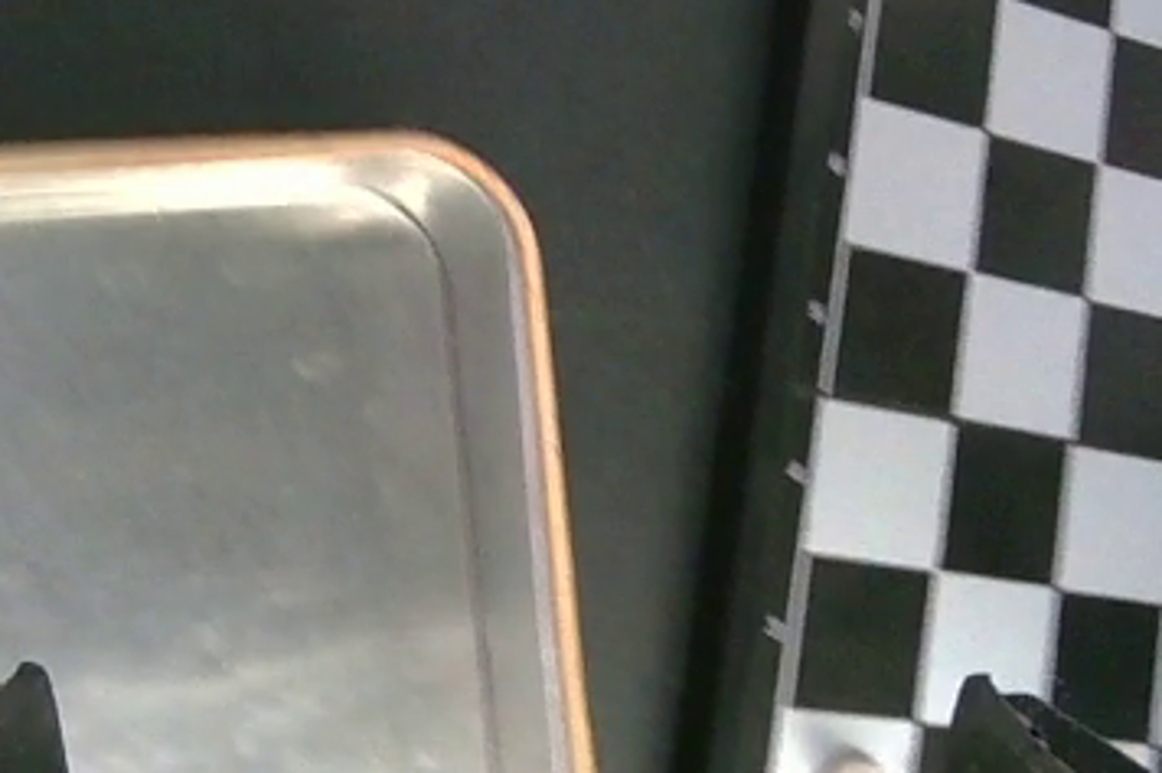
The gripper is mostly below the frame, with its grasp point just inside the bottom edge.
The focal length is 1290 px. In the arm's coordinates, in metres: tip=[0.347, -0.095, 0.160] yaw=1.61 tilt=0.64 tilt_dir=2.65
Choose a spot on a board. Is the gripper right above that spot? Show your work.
Board: at (1144, 425)
Going straight down, the gripper lands at: (227, 573)
Gap right in the image ≈ 0.200 m
Gap up in the image ≈ 0.028 m
Image right, in the arm's axes = (cos(yaw), sin(yaw)) = (cos(1.61), sin(1.61)) = (-0.039, 0.999)
Image up, in the arm's axes = (-sin(yaw), cos(yaw)) = (-0.999, -0.039)
Move = gap right × image right + gap up × image up = 0.200 × (-0.039, 0.999) + 0.028 × (-0.999, -0.039) = (-0.036, 0.199) m
Target = tip + move = (0.347, -0.095) + (-0.036, 0.199) = (0.311, 0.104) m
Distance to move = √((-0.036)² + 0.199²) = 0.202 m
Lined up (within 0.02 m)? 0.202 ≥ 0.02, so no
